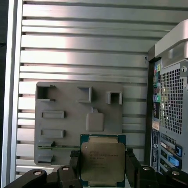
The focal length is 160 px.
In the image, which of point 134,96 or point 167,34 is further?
point 134,96

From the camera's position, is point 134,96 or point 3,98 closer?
point 134,96

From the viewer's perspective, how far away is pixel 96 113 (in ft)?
0.82

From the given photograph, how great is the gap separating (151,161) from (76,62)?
308 millimetres

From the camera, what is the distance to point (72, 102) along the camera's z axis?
38.8cm

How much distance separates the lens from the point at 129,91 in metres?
0.40

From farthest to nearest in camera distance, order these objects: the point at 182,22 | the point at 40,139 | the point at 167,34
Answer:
1. the point at 40,139
2. the point at 167,34
3. the point at 182,22

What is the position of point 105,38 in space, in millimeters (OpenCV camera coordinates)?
(30, -143, 398)

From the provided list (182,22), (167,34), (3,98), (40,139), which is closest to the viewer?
(182,22)

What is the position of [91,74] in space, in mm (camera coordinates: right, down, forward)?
(-6, -48, 397)

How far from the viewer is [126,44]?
398 millimetres

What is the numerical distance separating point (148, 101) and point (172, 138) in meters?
0.12

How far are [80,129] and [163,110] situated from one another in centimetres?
19.8

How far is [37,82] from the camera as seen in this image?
37.9 cm

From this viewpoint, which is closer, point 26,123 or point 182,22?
point 182,22

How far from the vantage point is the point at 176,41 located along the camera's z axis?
0.25 m

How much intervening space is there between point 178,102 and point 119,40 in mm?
216

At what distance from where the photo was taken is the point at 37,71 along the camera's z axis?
1.305ft

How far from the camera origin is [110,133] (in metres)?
0.39

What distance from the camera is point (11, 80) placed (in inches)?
15.69

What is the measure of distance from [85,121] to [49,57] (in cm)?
18.7

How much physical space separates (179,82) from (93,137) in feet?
0.61

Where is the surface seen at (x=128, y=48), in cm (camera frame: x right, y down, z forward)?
(8.7, -11.5, 39.7)
